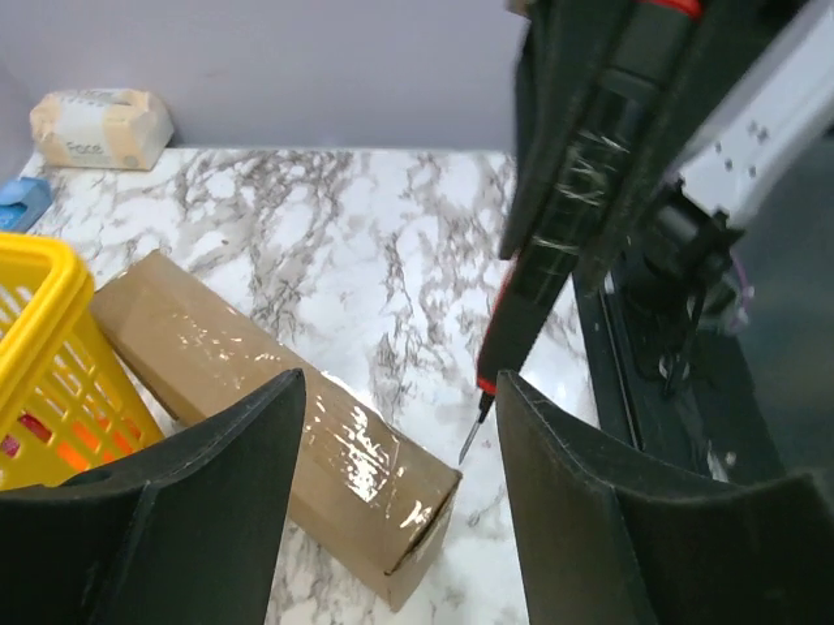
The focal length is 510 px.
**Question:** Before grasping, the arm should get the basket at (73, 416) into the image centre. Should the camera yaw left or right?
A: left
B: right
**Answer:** A

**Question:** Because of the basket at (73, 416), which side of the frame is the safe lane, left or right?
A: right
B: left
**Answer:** A

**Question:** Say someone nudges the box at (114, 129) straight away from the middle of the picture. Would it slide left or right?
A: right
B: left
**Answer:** B

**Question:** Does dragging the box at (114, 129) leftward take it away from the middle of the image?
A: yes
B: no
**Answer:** A

